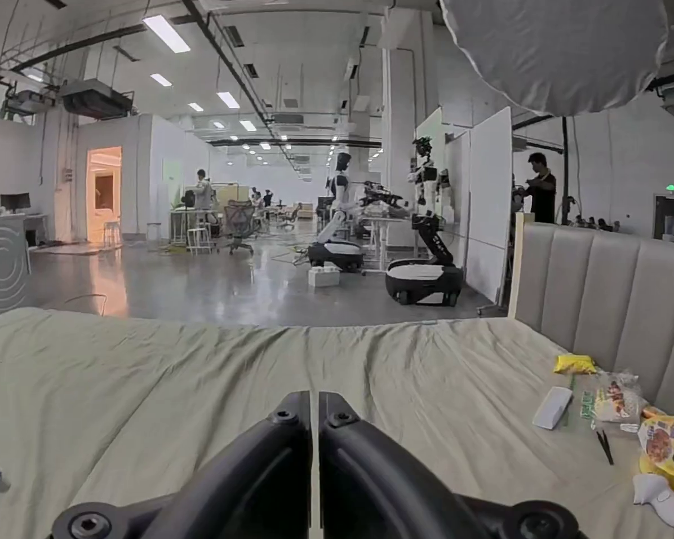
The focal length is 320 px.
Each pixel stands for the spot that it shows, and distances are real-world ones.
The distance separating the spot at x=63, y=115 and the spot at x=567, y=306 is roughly 8.78 metres.
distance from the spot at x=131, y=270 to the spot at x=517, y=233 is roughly 4.59 metres
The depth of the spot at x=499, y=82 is 0.97 metres.
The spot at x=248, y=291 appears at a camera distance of 3.26 metres.
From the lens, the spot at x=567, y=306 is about 0.78 metres away.
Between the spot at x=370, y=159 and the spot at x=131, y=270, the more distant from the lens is the spot at x=370, y=159.
